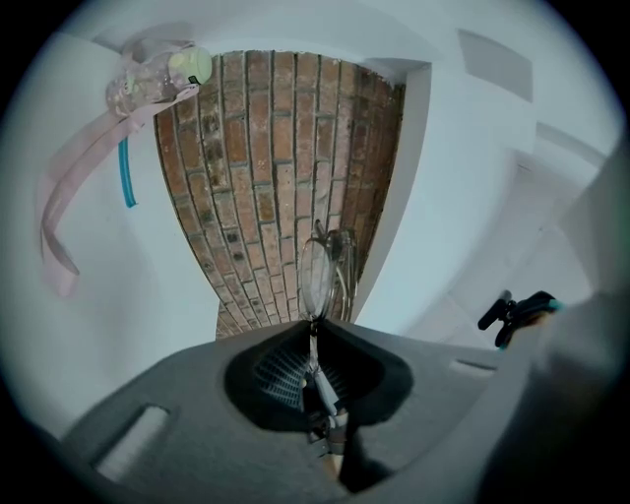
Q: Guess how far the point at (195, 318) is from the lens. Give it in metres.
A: The point at (195, 318) sits about 0.373 metres away.
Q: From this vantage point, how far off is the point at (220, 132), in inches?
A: The point at (220, 132) sits about 10.4 inches away.
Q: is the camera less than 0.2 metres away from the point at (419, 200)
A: No
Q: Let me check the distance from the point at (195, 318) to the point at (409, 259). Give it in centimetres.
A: 85.4 centimetres
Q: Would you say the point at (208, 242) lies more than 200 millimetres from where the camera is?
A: Yes
